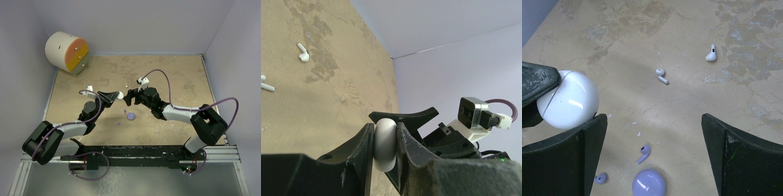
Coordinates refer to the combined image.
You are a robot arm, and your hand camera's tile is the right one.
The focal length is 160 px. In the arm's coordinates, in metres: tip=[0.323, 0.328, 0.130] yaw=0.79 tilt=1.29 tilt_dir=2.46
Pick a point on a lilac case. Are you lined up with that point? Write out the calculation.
Lilac case: at (649, 183)
Going straight down, the gripper lands at: (679, 136)
Offset right in the image ≈ -0.043 m
Offset up in the image ≈ -0.067 m
Image right, in the arm's axes = (cos(yaw), sin(yaw)) = (cos(0.79), sin(0.79)) = (0.704, 0.710)
Image up, in the arm's axes = (-sin(yaw), cos(yaw)) = (-0.710, 0.704)
Move = offset right × image right + offset up × image up = -0.043 × (0.704, 0.710) + (-0.067) × (-0.710, 0.704) = (0.017, -0.078) m
Target = tip + move = (0.323, 0.328) + (0.017, -0.078) = (0.340, 0.250) m
Distance to move = √(0.017² + (-0.078)²) = 0.080 m
Lined up (within 0.02 m)? 0.080 ≥ 0.02, so no
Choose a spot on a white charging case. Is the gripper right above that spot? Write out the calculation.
White charging case: at (569, 99)
Going straight down, the gripper lands at: (679, 136)
Offset right in the image ≈ -0.050 m
Offset up in the image ≈ 0.005 m
Image right, in the arm's axes = (cos(yaw), sin(yaw)) = (cos(0.79), sin(0.79)) = (0.704, 0.710)
Image up, in the arm's axes = (-sin(yaw), cos(yaw)) = (-0.710, 0.704)
Move = offset right × image right + offset up × image up = -0.050 × (0.704, 0.710) + 0.005 × (-0.710, 0.704) = (-0.039, -0.032) m
Target = tip + move = (0.323, 0.328) + (-0.039, -0.032) = (0.284, 0.296) m
Distance to move = √((-0.039)² + (-0.032)²) = 0.050 m
Lined up (within 0.02 m)? 0.050 ≥ 0.02, so no
